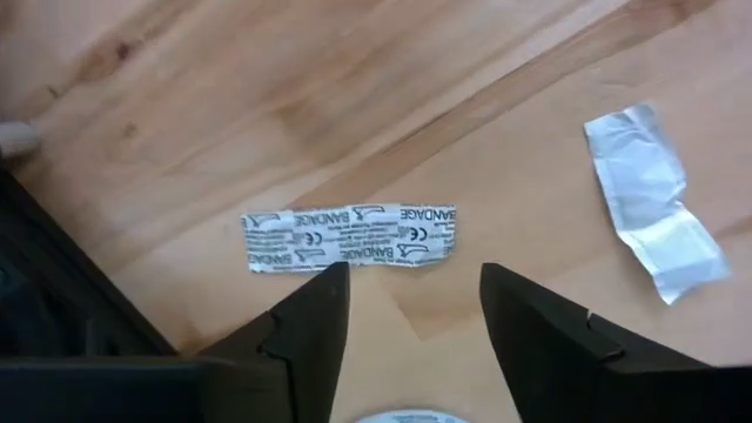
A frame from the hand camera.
The sachets at <350, 236> sits 2.2 in from the gripper's fingertips.
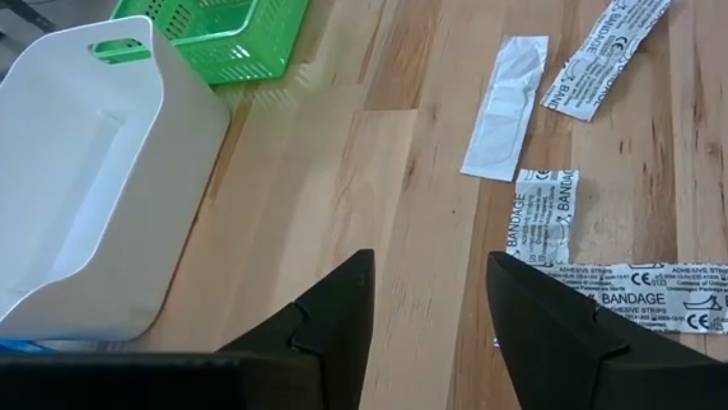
The white tray at <73, 190> sits 13.5 in from the gripper's fingertips.
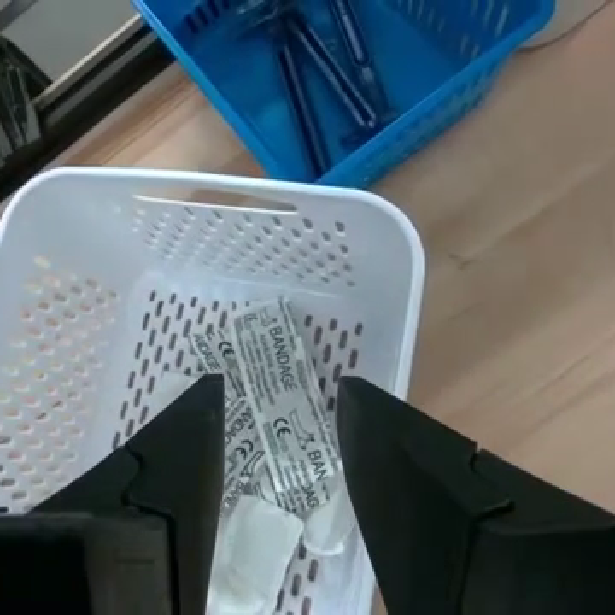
The white tray at <4, 325> sits 5.3 in from the gripper's fingertips.
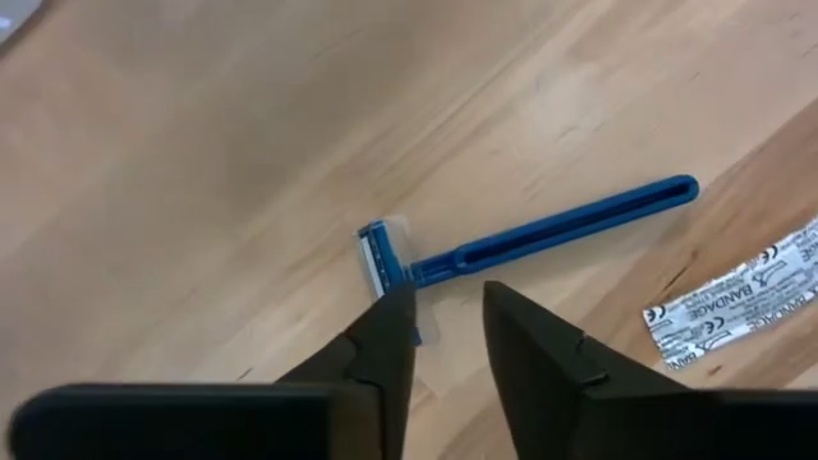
The blue razor at <537, 230> sits 2.0 in from the gripper's fingertips.
